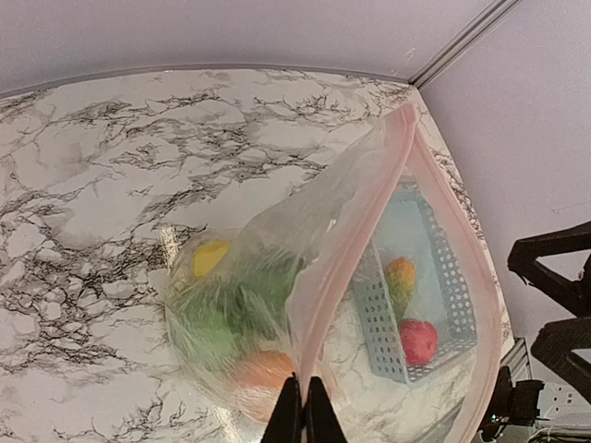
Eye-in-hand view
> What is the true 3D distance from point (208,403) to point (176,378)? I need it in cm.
4.8 cm
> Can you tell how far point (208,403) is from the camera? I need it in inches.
12.6 in
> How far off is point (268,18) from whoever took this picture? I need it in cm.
43.8 cm
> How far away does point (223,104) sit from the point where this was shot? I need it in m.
0.460 m
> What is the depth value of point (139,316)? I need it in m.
0.322 m
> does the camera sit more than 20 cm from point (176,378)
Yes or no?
yes
